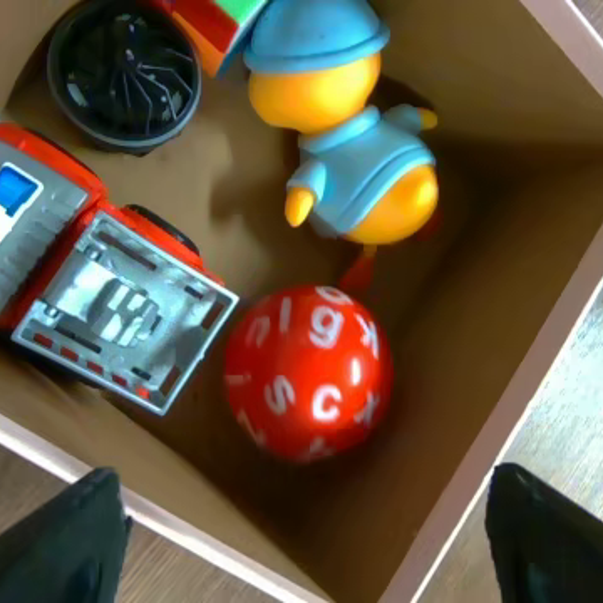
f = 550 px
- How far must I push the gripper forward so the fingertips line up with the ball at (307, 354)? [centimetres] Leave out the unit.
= 9.5
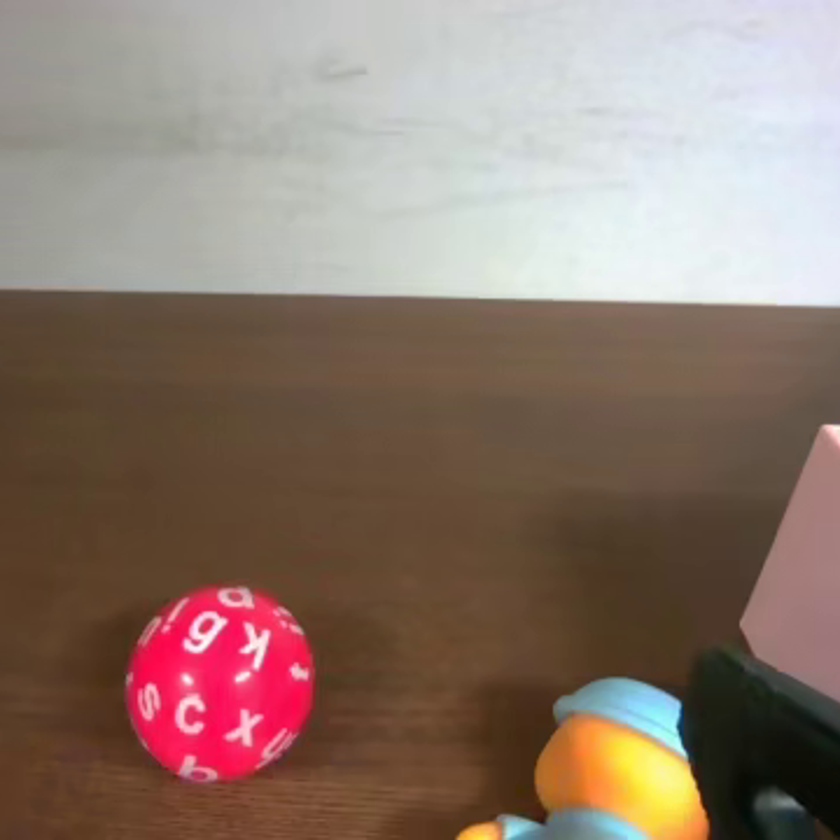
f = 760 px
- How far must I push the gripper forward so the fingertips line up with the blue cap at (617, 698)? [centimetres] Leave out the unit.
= 10.4
